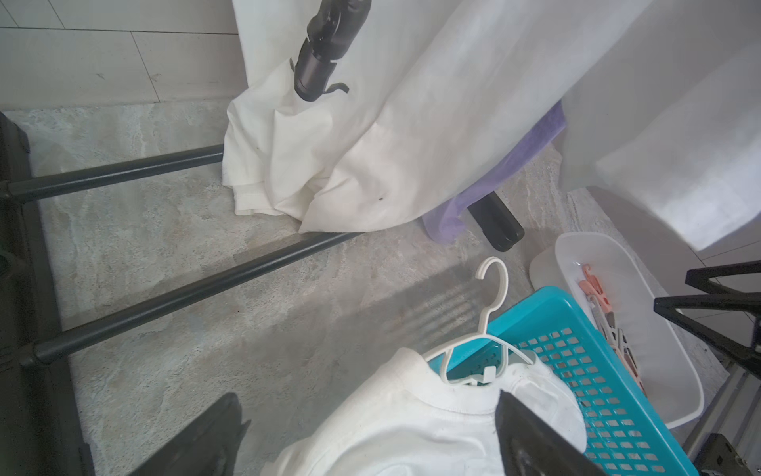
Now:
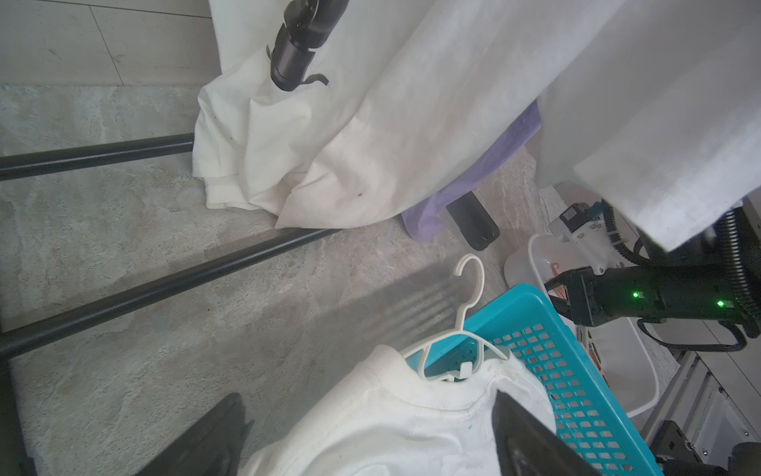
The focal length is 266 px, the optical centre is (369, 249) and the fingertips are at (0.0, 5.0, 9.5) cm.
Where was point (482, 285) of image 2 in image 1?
[505, 288]
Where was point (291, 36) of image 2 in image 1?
[313, 50]
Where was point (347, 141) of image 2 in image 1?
[368, 147]
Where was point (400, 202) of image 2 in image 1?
[421, 205]
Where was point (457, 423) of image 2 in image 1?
[480, 427]
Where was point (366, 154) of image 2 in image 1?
[386, 158]
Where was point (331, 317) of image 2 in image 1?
[354, 319]
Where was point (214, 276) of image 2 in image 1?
[243, 280]
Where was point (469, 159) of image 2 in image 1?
[492, 161]
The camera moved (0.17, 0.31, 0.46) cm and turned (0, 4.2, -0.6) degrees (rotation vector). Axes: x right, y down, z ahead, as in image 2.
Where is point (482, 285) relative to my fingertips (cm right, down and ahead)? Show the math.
Same point in image 1: (505, 288)
Lens distortion: small
Without the rotation = (505, 288) rotated by (0, -4.2, 0.6) degrees = (481, 288)
Disparity in y = 288 - 285 = 3 px, too small to triangulate
Depth by eye ≈ 24.2 cm
Right of the camera ≈ 10.2 cm
Down from the camera ≈ 3.1 cm
From the fingertips = (right, down, depth) - fingertips = (10.2, 3.1, 24.2) - (0.0, 5.0, 9.5) = (10.2, -1.9, 14.7) cm
Between the fingers? no
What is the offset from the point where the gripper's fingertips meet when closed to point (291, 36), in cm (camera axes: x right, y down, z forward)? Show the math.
Same point in image 1: (313, 50)
Lens distortion: small, but non-square pixels can throw off triangulation
Depth by eye ≈ 20.5 cm
Right of the camera ≈ -6.1 cm
Down from the camera ≈ -15.4 cm
From the fingertips = (right, down, depth) - fingertips = (-6.1, -15.4, 20.5) - (0.0, 5.0, 9.5) = (-6.1, -20.4, 11.0) cm
Between the fingers? no
